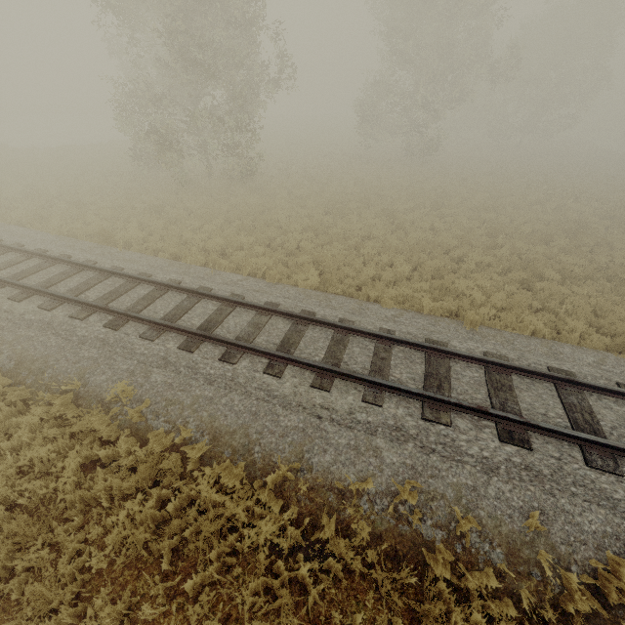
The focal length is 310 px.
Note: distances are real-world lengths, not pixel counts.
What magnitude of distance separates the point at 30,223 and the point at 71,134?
106 ft

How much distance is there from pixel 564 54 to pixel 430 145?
18867mm

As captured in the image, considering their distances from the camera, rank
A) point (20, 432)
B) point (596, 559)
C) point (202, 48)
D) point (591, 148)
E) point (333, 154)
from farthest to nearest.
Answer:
point (591, 148) → point (333, 154) → point (202, 48) → point (20, 432) → point (596, 559)

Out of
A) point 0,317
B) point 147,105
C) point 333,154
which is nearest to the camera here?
point 0,317

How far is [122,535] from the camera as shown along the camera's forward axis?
4.41m

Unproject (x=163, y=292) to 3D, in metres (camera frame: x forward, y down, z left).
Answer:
(8.98, -0.58, 4.28)

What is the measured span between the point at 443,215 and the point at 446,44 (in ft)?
47.6

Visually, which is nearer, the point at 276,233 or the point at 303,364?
the point at 303,364

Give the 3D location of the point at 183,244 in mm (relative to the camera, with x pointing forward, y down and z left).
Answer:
(13352, -2900, 5528)

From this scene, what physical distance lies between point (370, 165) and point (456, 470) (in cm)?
2544

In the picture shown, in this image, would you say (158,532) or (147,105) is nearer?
(158,532)

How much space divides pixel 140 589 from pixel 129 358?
4304mm

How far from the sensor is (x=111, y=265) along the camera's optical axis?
33.6 ft

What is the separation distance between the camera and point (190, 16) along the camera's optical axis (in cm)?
1305

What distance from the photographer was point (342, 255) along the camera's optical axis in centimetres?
1201

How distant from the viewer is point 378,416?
19.8ft

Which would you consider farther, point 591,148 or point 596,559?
point 591,148

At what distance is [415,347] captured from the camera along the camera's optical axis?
7.55m

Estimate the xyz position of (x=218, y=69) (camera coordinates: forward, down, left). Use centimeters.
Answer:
(1540, -1196, 464)

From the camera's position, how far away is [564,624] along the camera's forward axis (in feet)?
13.8

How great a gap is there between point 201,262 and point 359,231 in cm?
705

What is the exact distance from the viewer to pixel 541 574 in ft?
14.7

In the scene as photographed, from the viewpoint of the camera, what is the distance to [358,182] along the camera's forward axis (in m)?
21.4
